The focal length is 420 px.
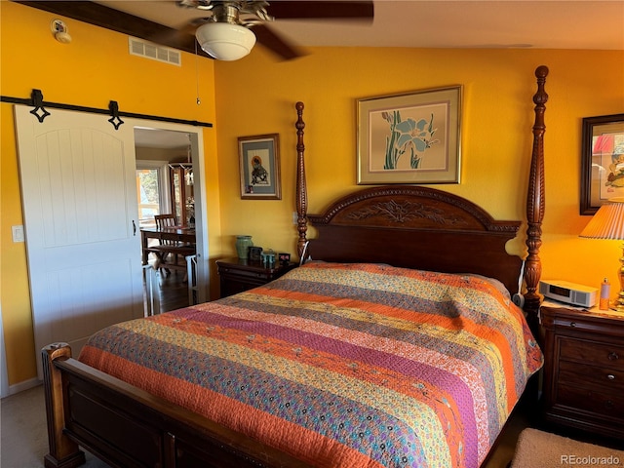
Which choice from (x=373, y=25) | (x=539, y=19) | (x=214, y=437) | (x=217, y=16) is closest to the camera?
(x=214, y=437)

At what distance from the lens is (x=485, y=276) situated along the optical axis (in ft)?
9.37

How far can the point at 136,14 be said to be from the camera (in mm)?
3330

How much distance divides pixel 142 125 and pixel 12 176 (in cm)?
110

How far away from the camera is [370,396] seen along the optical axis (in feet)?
4.79

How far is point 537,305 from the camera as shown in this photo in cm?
267

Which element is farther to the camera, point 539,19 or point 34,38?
point 34,38

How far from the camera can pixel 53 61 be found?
3092 millimetres

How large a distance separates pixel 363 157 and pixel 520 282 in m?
1.46

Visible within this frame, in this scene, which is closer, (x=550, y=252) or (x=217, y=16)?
(x=217, y=16)

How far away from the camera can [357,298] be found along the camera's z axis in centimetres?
272

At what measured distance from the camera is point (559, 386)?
2375mm

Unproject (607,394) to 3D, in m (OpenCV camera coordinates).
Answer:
(1.58, 0.86, 2.25)

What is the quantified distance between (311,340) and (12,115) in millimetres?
2620

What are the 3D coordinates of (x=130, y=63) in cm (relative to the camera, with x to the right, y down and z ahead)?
(-154, -144, 357)

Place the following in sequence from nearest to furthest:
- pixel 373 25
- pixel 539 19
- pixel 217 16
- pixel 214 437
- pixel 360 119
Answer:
pixel 214 437, pixel 217 16, pixel 539 19, pixel 373 25, pixel 360 119

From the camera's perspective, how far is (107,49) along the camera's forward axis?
134 inches

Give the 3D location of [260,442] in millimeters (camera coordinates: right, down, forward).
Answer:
(-169, 685, 1388)

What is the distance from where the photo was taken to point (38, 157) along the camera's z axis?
3.04m

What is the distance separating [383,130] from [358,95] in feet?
1.25

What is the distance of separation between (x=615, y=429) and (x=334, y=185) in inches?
95.4

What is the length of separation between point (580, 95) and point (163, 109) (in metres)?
3.25
